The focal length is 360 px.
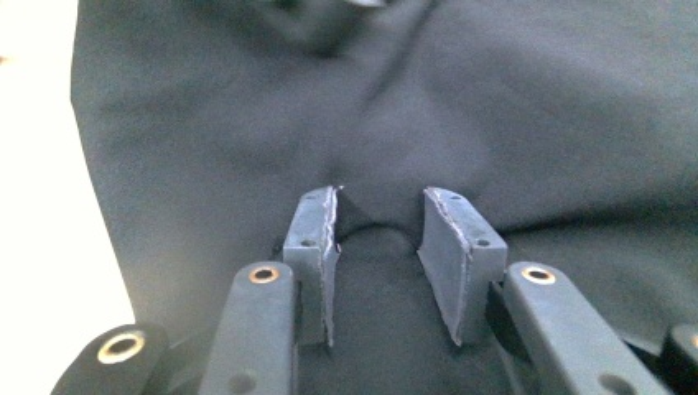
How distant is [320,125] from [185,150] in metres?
0.057

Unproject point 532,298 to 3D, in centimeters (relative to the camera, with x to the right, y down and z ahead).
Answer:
(3.2, 1.8, 6.3)

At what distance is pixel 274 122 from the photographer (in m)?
0.152

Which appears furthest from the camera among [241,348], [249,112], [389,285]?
[249,112]

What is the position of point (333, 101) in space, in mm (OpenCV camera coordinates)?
(-7, -42, 156)

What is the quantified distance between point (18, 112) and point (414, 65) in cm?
21.4

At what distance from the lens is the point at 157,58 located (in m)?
0.162

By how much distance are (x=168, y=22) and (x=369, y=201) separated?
126 mm

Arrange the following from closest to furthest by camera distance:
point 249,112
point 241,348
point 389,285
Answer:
point 241,348
point 389,285
point 249,112

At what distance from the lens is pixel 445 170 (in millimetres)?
125

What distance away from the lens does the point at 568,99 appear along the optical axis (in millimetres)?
139

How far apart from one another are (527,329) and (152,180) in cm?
13.6

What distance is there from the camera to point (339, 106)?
0.505ft

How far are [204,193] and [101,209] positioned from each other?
0.042m

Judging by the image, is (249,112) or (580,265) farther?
(249,112)

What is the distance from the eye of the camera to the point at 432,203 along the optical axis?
0.097 m

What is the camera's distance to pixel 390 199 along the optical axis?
121 millimetres

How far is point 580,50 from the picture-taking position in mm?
162

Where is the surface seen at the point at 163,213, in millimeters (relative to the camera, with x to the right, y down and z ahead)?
(-67, 6, 129)

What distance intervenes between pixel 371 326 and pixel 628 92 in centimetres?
13.4

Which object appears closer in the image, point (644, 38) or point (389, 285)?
point (389, 285)

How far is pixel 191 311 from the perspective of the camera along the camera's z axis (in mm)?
104

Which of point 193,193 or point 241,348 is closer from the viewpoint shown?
point 241,348
